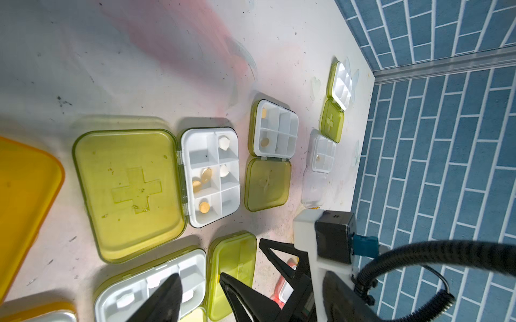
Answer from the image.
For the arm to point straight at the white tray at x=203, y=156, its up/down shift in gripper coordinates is 0.8 inches up.
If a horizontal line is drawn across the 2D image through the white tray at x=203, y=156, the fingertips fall below it.
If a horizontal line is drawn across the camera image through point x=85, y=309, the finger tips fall above it.
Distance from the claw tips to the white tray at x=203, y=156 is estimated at 4.5 inches.
